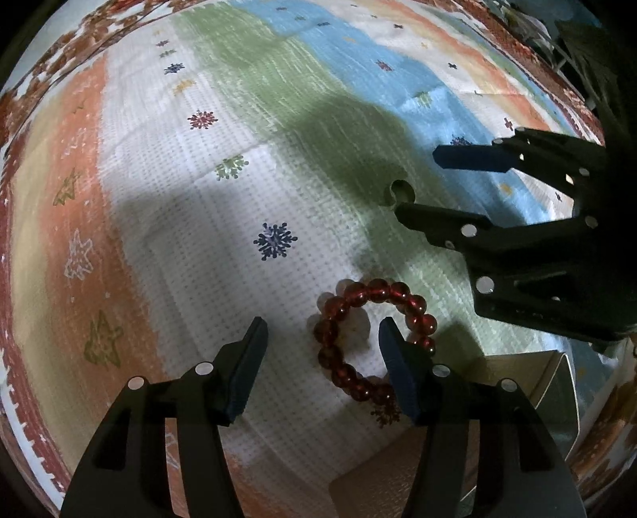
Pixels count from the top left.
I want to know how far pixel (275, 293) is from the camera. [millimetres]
125mm

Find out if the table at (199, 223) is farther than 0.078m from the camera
yes

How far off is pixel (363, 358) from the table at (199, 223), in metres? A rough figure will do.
0.12m

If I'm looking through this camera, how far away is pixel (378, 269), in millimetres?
138mm

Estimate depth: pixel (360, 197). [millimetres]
147mm

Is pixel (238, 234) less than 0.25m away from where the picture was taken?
yes

